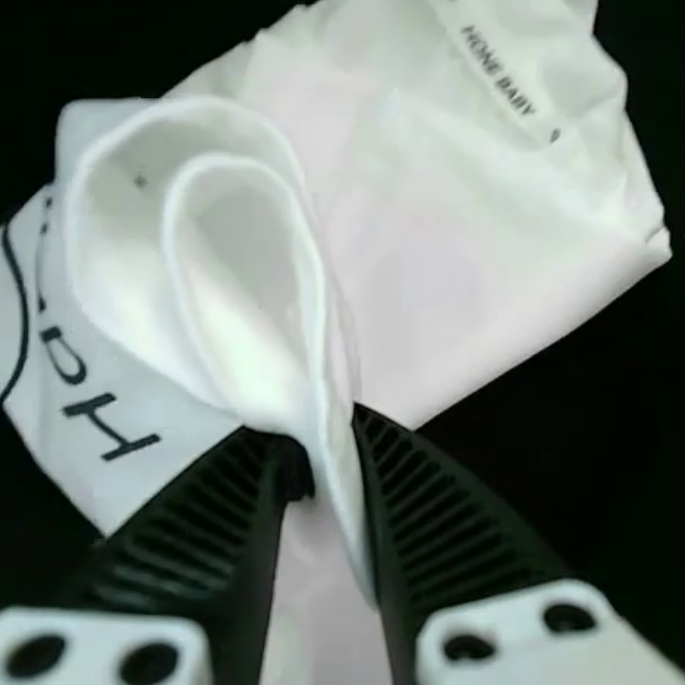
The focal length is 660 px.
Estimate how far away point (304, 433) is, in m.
0.112
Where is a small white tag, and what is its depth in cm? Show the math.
Location: (484, 46)
Opposite edges: (475, 71), (512, 43)
Apparent size = √((512 - 475)² + (71 - 43)²) = 46 px
Actual size ≈ 1.3 cm
Depth = focal length × actual size / apparent size = 660 × 1.3 / 46 = 18.7 cm
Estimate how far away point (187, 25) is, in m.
0.223
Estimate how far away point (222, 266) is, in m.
0.115
